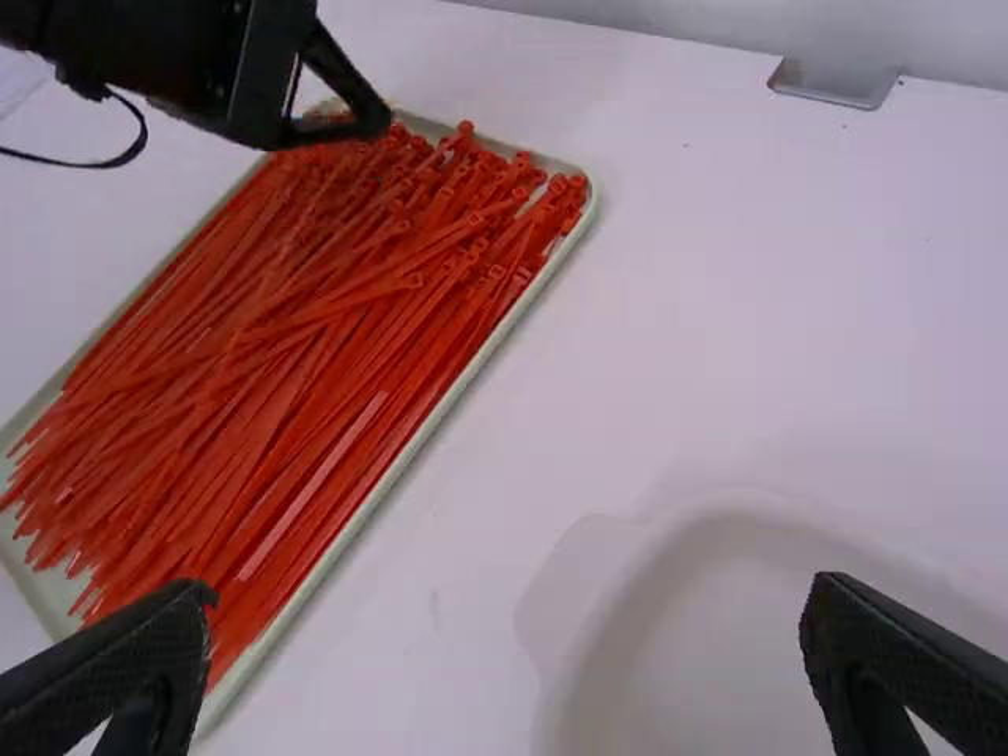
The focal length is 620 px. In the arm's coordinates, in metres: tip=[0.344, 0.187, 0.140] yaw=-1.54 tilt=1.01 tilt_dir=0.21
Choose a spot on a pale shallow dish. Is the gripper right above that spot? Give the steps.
Pale shallow dish: at (663, 537)
Spot straight below the gripper: (634, 689)
Error right in the picture: about 0.019 m
Error up in the picture: about 0.047 m
Picture right, in the arm's axes = (cos(yaw), sin(yaw)) = (cos(-1.54), sin(-1.54)) = (0.031, -1.000)
Picture up, in the arm's axes = (-sin(yaw), cos(yaw)) = (1.000, 0.031)
Move = error right * picture right + error up * picture up = 0.019 * (0.031, -1.000) + 0.047 * (1.000, 0.031) = (0.048, -0.018) m
New position = tip + move = (0.344, 0.187) + (0.048, -0.018) = (0.392, 0.169) m
Length of the move = sqrt(0.048^2 + (-0.018)^2) = 0.051 m
Lined up (within 0.02 m)? 0.051 >= 0.02, so no
